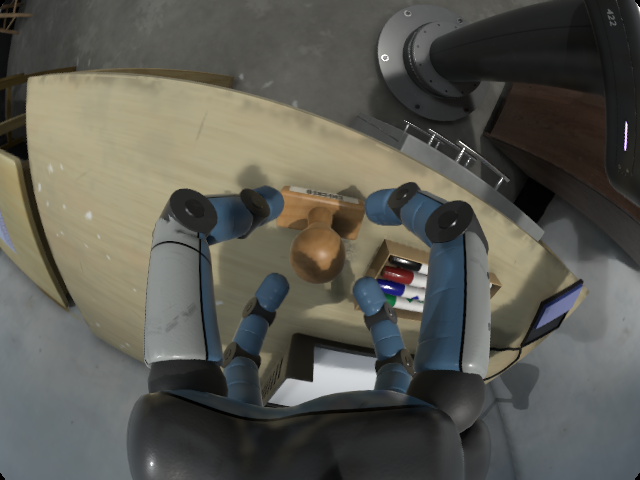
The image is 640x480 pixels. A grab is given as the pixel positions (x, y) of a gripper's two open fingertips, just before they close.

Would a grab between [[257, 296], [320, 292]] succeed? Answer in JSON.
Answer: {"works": false, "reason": "misses"}

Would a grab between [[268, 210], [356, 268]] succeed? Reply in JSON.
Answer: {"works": true}

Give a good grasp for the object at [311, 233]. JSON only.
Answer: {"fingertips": [[275, 234], [361, 239]]}

